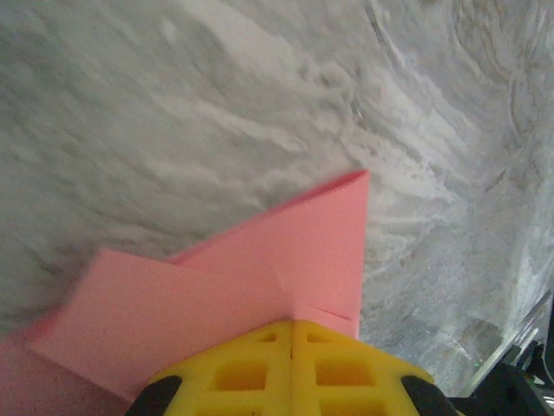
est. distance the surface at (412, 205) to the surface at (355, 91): 5.5 cm
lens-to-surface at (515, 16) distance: 12.7 cm
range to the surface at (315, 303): 9.7 cm
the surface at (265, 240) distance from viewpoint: 7.7 cm
